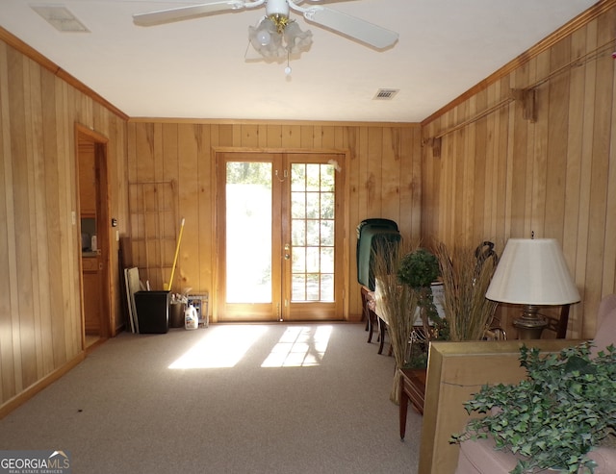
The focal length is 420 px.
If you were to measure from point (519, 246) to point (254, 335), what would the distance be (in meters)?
3.45

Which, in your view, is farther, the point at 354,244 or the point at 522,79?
the point at 354,244

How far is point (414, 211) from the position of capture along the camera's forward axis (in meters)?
5.52

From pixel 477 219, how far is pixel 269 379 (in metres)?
2.38

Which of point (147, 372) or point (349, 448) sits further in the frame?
point (147, 372)

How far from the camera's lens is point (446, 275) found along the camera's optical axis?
2.43 metres

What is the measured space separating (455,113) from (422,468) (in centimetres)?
357

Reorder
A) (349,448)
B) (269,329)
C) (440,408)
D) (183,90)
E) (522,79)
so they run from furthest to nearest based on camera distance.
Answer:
(269,329)
(183,90)
(522,79)
(349,448)
(440,408)

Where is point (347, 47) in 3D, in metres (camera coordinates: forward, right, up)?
(3.04, 0.29, 1.38)

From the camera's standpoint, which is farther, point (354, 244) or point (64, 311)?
point (354, 244)

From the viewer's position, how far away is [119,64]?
340 centimetres

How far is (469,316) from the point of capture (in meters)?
2.35

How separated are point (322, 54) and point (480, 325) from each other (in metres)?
2.23

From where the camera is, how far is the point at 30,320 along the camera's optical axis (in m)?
3.10

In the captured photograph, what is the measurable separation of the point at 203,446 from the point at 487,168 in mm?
3140

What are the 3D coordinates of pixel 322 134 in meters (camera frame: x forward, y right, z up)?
(5.39, 0.19, 1.33)

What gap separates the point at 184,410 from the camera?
2.96 metres

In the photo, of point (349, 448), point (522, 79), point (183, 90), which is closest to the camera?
point (349, 448)

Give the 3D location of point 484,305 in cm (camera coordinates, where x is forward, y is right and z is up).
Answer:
(235, 100, -39)

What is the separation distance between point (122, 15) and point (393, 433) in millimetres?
3110

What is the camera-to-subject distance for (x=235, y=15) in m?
2.57

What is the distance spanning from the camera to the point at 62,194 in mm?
3611

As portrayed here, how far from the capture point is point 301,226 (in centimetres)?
545
